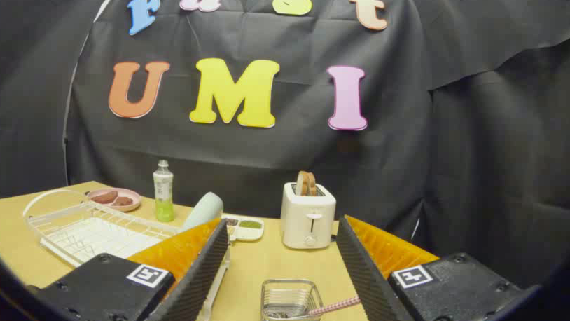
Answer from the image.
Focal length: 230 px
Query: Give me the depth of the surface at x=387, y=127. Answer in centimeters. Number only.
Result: 85
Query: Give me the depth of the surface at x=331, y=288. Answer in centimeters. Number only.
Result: 35
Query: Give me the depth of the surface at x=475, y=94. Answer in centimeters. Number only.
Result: 54
